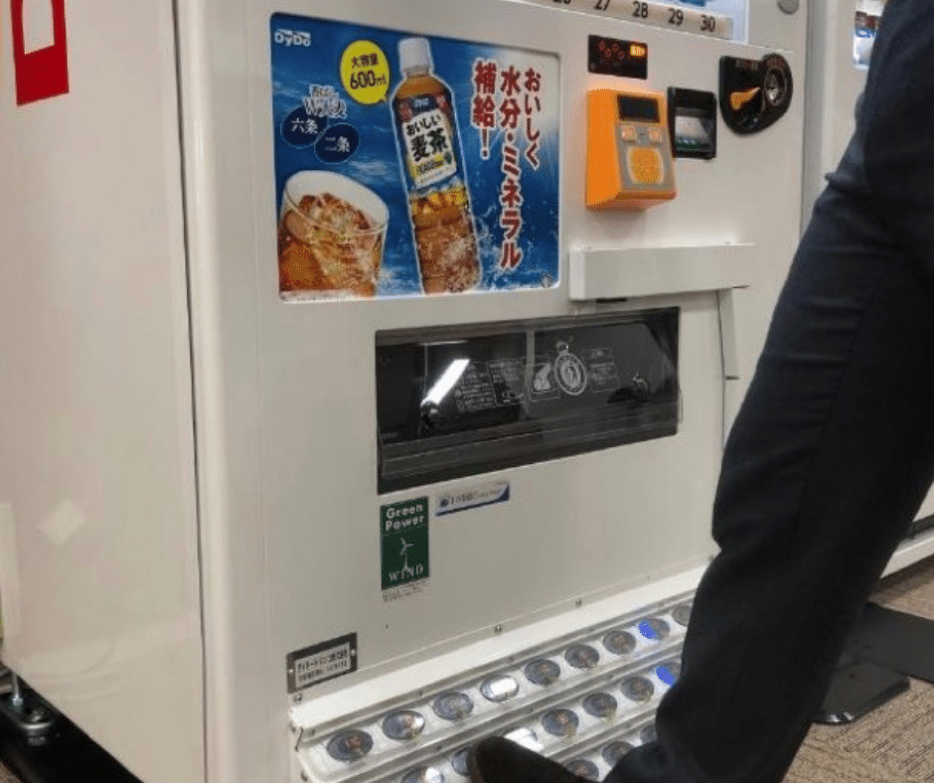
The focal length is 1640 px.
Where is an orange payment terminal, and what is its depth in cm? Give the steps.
Pixel: (628, 150)
Endpoints: (624, 92), (632, 209)
Span in the image = sqrt((632 - 624)^2 + (209 - 92)^2) = 117 px
Physical span: about 17.1 cm
Depth = focal length * physical span / span in the image = 1640 * 17.1 / 117 = 239.7 cm
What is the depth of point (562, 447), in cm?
246.4
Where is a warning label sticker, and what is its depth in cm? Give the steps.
Pixel: (321, 662)
Endpoints: (287, 677), (356, 647)
Span in the image = sqrt((356 - 287)^2 + (677 - 647)^2) = 75 px
Physical span: about 10.0 cm
Depth = focal length * physical span / span in the image = 1640 * 10.0 / 75 = 218.7 cm
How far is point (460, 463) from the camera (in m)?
2.34
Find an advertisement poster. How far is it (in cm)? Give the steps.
Pixel: (411, 163)
Endpoints: (272, 105), (556, 225)
Span in the image = sqrt((556 - 272)^2 + (225 - 105)^2) = 308 px
Physical span: about 41.5 cm
Depth = focal length * physical span / span in the image = 1640 * 41.5 / 308 = 221.0 cm
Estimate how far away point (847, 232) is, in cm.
191.2
